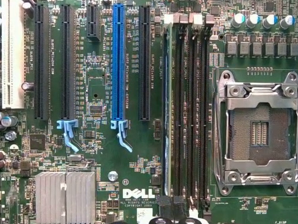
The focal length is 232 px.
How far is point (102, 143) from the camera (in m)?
0.188
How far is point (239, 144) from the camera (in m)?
0.189
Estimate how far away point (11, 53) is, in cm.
17.2
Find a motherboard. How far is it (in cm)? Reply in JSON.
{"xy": [102, 163], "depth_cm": 18.9}
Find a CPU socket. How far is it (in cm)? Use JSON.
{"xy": [260, 131], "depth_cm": 19.0}
